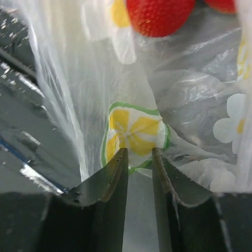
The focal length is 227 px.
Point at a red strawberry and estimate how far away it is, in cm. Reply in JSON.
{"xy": [159, 12], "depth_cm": 12.9}
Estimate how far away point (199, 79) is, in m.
0.147
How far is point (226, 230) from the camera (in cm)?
3.1
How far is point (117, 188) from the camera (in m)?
0.092
